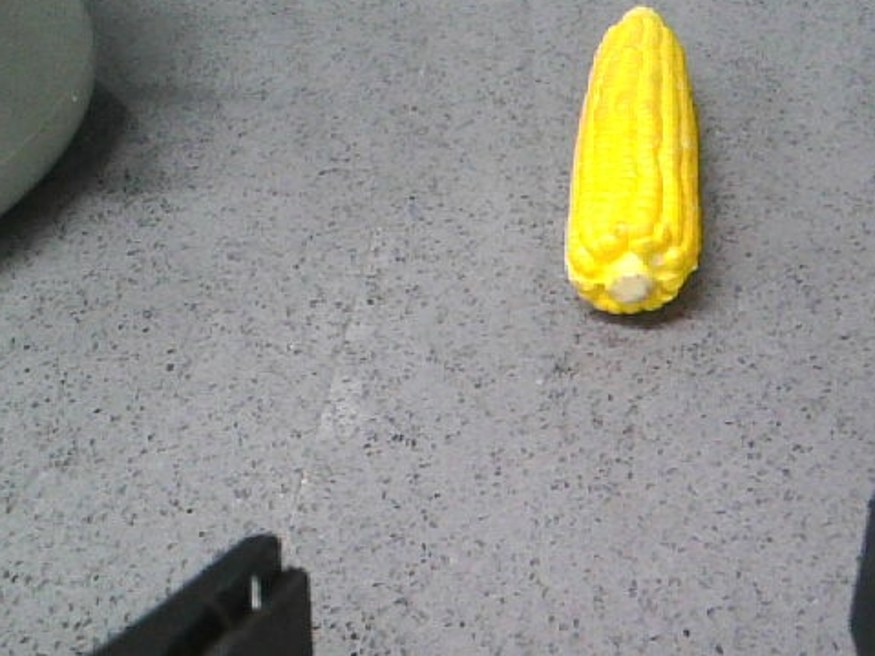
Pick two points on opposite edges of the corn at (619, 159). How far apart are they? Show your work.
True span ≈ 4.7 cm
Edges: (574, 159), (696, 159)
Span in pixels = 696 − 574 = 122 px
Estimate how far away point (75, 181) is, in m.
0.405
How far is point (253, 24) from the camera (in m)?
0.482
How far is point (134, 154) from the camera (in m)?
0.416
